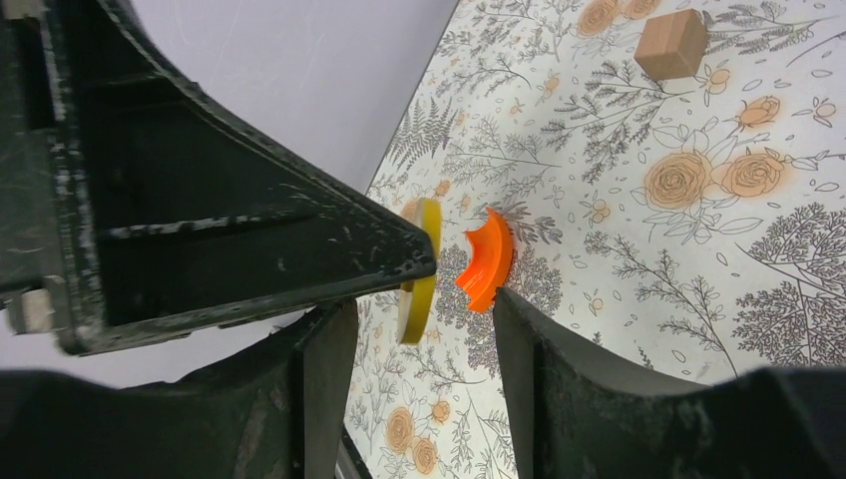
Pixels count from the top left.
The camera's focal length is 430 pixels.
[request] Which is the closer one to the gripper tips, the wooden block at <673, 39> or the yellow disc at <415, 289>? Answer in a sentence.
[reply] Between the wooden block at <673, 39> and the yellow disc at <415, 289>, the closer to the fingers is the yellow disc.
